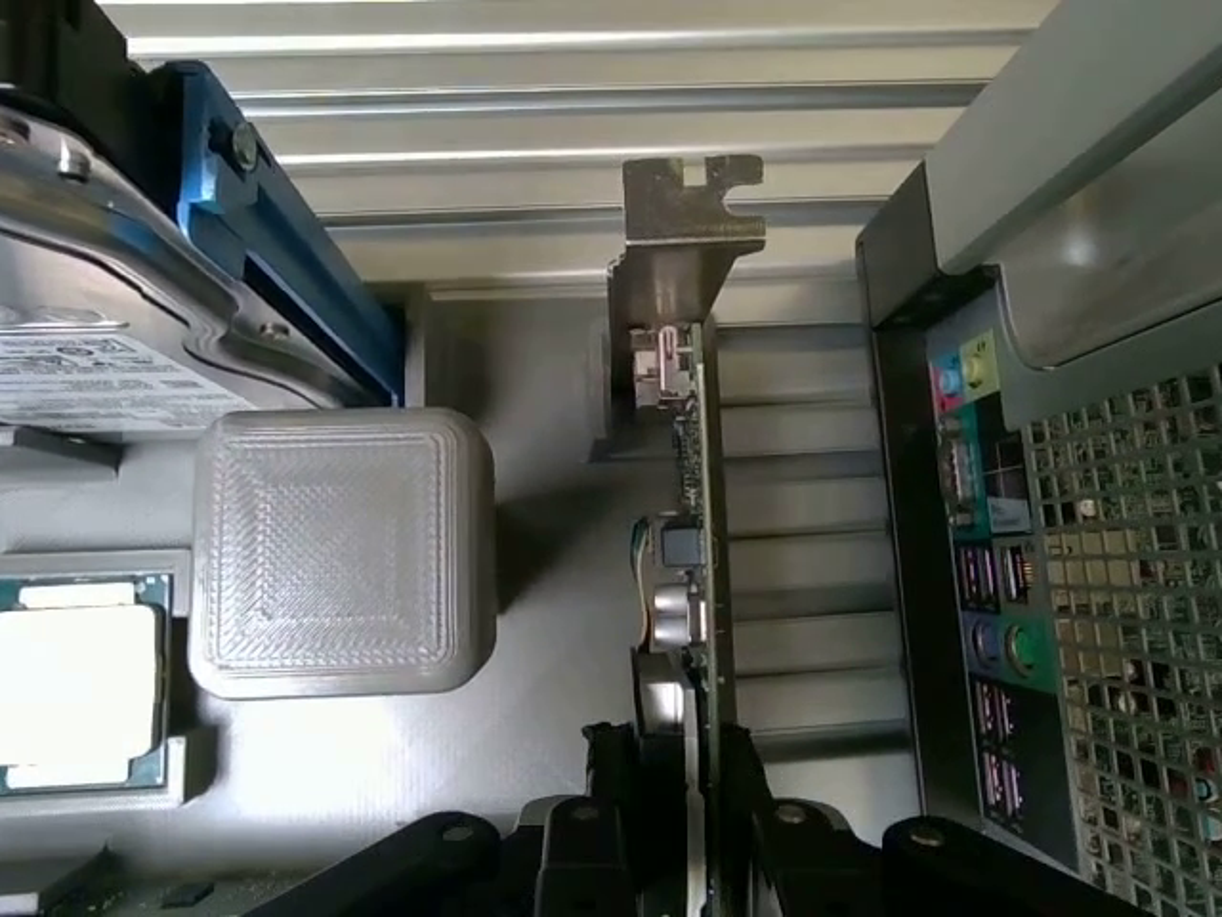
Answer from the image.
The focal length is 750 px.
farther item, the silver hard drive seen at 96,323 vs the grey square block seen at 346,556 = silver hard drive
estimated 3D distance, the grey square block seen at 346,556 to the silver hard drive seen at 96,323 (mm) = 71
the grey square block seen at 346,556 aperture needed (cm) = 2.9
